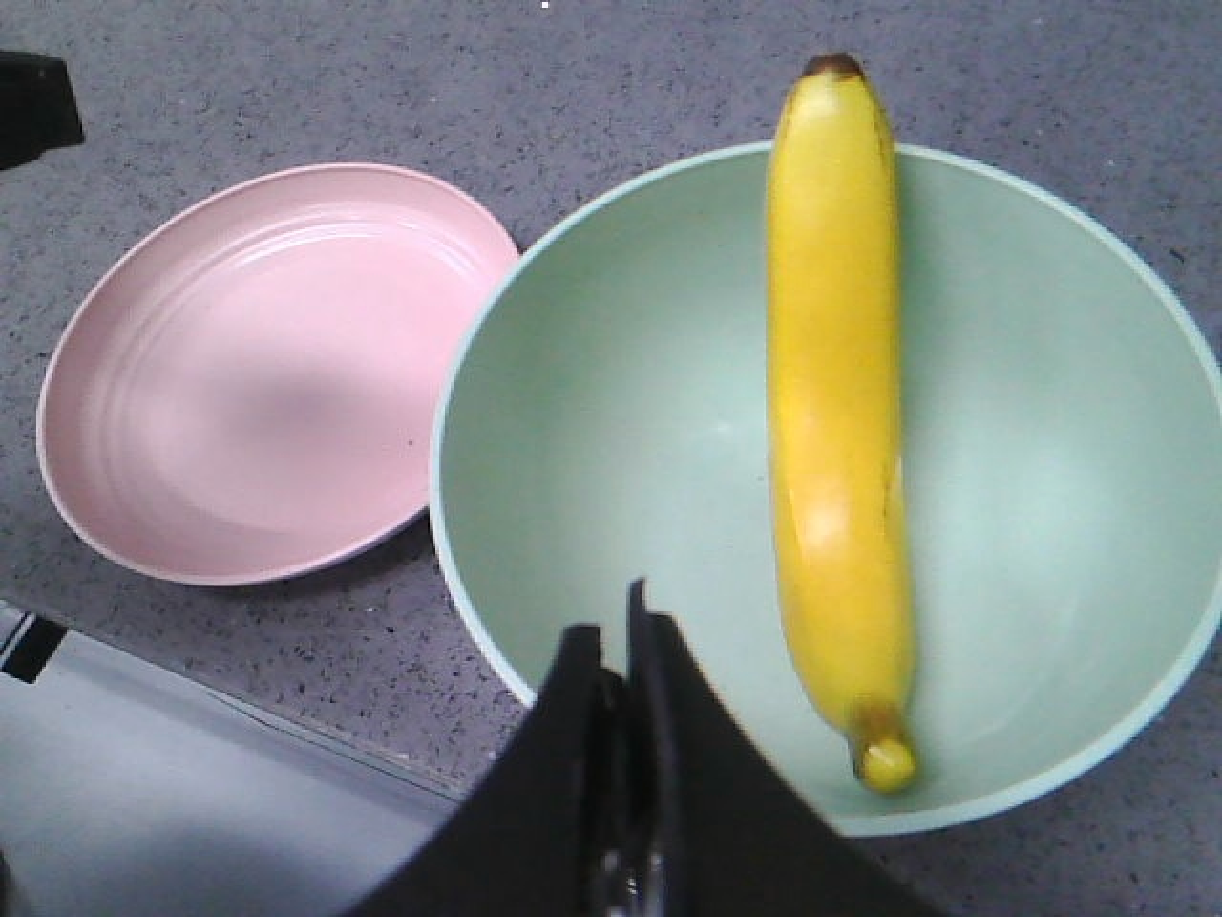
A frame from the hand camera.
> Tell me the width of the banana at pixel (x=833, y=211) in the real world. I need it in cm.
About 3.8 centimeters
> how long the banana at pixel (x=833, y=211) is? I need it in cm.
About 18.3 centimeters
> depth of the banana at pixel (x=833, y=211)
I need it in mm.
About 259 millimeters
